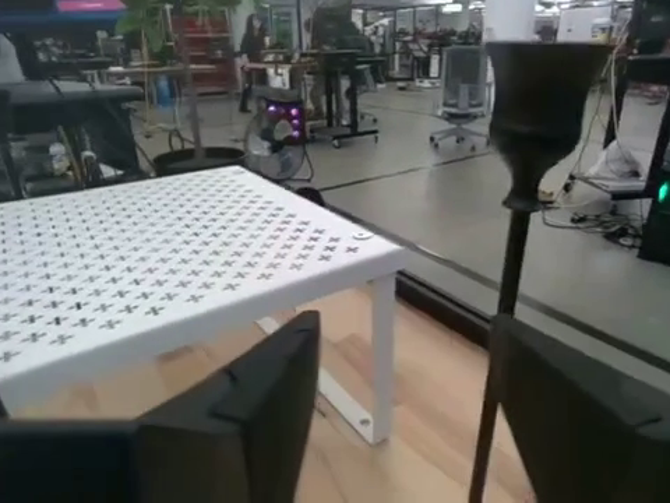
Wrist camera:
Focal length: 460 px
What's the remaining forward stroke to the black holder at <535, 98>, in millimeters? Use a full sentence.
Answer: Along where the gripper points, the separation between its tips and the black holder at <535, 98> is 30 millimeters.
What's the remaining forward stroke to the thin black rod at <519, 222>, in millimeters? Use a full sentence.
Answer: Along where the gripper points, the separation between its tips and the thin black rod at <519, 222> is 38 millimeters.
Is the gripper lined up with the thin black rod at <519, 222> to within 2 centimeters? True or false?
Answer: false
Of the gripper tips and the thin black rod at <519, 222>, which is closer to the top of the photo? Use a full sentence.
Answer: The thin black rod at <519, 222> is closer to the top edge than the gripper tips.
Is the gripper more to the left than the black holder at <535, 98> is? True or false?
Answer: true
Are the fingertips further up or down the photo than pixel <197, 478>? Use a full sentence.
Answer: In the photo, the fingertips appear further up.
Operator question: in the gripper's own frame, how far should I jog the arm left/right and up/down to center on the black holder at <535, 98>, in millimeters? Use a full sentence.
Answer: The alignment correction needed for the black holder at <535, 98> in the gripper's frame is 34 millimeters right and 52 millimeters up.
